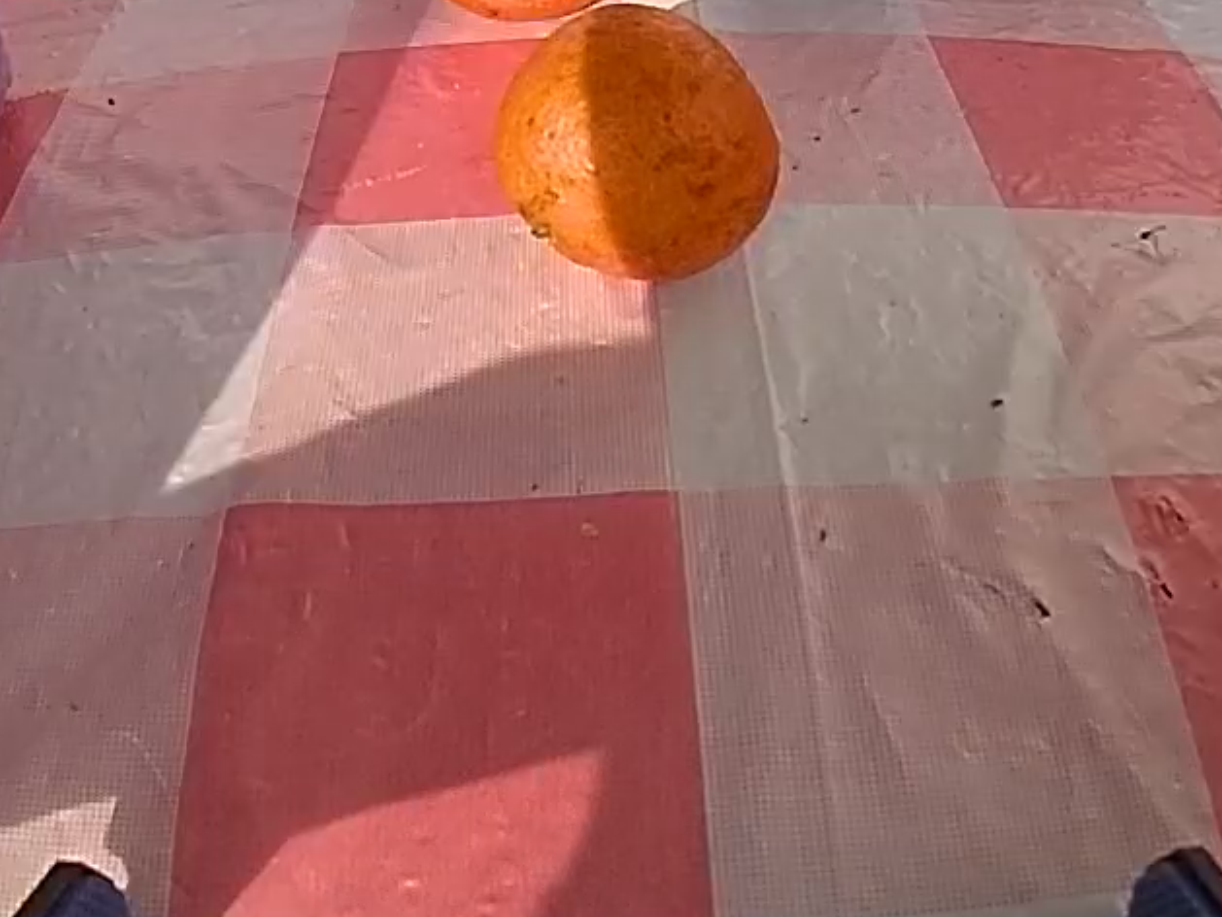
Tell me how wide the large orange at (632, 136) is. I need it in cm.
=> 3.7 cm
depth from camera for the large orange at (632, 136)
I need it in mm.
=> 143 mm
